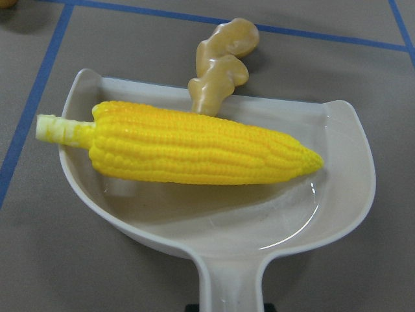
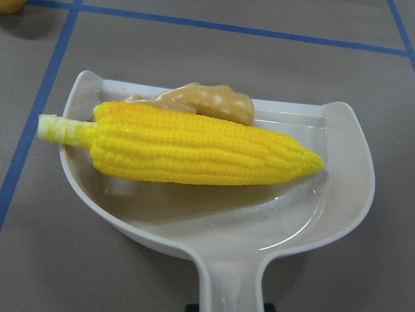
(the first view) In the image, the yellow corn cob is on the left.
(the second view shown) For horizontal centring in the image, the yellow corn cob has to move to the right.
